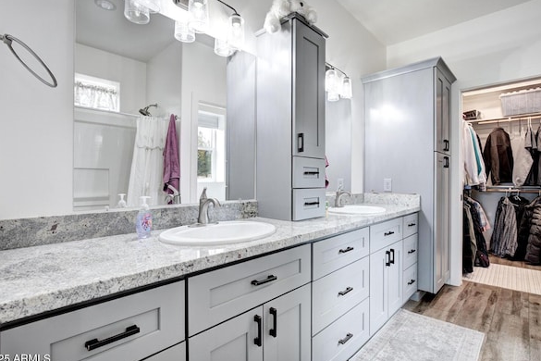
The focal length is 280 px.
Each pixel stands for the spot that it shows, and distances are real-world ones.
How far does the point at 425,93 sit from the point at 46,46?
273cm

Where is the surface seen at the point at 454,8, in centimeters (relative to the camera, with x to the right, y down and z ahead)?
(181, -169, 266)

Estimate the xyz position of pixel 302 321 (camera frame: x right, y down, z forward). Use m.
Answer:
(0.15, 0.63, 1.24)

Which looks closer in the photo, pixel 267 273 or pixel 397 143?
pixel 267 273

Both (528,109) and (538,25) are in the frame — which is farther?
(528,109)

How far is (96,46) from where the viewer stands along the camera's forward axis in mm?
1206

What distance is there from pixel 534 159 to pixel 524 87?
3.34 feet

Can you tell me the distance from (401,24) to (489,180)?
2818 mm

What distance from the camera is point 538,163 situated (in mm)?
3645

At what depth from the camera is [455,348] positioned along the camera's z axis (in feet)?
5.83

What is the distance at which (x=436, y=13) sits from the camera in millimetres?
2734

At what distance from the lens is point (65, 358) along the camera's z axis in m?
0.63

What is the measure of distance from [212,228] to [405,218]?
1687mm

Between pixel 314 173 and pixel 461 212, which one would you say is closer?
pixel 314 173

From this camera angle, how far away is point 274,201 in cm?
171

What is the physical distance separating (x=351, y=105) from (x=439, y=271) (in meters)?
1.85

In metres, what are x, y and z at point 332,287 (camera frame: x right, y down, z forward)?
(0.32, 0.55, 1.43)

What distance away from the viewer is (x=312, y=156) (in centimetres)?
175

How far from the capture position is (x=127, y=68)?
4.23 ft

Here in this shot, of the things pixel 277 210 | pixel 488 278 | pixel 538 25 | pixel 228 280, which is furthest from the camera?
pixel 488 278

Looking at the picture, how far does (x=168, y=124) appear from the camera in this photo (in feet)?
4.67

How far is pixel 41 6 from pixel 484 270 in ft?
14.9

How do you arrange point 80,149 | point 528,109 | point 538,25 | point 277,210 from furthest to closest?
point 528,109
point 538,25
point 277,210
point 80,149
